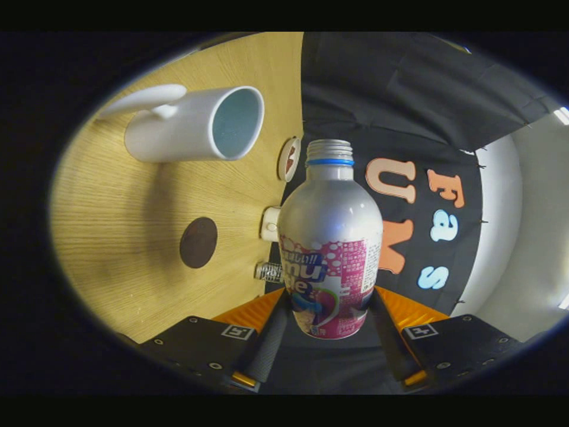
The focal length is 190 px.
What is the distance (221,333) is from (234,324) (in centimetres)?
1.9

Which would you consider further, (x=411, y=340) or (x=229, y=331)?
(x=229, y=331)

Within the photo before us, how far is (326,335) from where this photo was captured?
114 millimetres

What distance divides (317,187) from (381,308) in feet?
0.323

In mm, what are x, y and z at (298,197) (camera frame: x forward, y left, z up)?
(107, -8, 10)

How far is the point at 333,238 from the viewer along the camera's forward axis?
0.094 metres

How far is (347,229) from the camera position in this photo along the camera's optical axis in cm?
9.4

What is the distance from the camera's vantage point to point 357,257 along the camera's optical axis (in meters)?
0.097

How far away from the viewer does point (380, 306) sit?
100mm

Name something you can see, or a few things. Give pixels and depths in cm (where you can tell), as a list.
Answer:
- cup (195, 124)
- dark coaster (198, 242)
- bottle (329, 237): 9.5 cm
- wood-grain table (118, 213)

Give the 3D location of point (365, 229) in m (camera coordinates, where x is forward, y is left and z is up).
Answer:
(0.096, -0.043, -0.010)

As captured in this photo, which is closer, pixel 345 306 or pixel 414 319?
pixel 414 319

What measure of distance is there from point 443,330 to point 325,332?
0.088 meters

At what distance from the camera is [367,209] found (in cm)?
9.9

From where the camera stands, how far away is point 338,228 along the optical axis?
3.69 inches

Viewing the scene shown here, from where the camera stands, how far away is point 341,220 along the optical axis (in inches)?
3.69

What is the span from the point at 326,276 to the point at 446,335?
0.078 meters

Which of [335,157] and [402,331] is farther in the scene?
[335,157]
